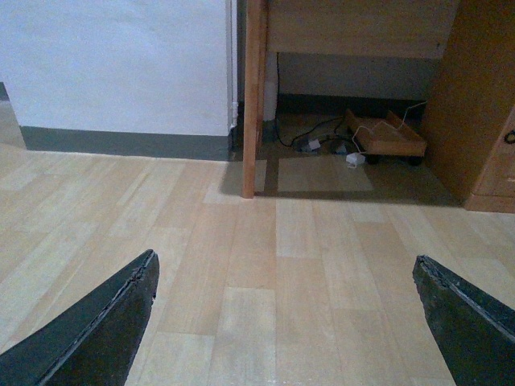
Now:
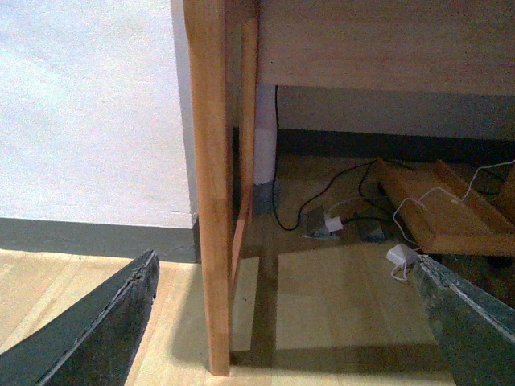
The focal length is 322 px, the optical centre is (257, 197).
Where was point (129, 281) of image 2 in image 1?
on the gripper
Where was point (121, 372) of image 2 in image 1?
on the gripper
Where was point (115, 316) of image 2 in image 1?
on the gripper
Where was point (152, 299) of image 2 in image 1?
on the gripper
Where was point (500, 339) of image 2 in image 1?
on the gripper
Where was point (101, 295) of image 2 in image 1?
on the gripper
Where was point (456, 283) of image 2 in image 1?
on the gripper
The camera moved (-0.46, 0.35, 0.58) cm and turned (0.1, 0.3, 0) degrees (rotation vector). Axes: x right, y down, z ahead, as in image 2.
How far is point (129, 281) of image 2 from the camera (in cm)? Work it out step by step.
Same point in image 1: it moves with the camera, so can't triangulate
Depth by eye ≈ 8.2 cm
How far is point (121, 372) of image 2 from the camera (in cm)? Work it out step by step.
Same point in image 1: it moves with the camera, so can't triangulate
Depth by eye ≈ 8.1 cm
